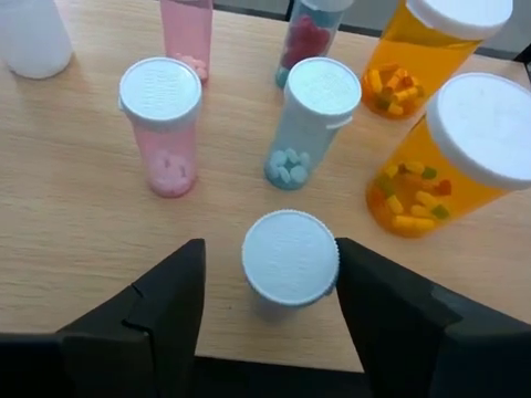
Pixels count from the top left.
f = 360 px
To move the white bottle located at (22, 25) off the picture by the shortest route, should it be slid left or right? Left
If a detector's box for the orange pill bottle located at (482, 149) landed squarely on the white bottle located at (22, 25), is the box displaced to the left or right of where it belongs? Left
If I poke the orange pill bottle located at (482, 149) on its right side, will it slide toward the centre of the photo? Yes
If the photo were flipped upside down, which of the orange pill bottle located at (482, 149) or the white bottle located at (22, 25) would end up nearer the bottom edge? The white bottle
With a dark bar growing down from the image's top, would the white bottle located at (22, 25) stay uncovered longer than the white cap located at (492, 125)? No
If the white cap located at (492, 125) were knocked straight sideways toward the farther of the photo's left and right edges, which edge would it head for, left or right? Left
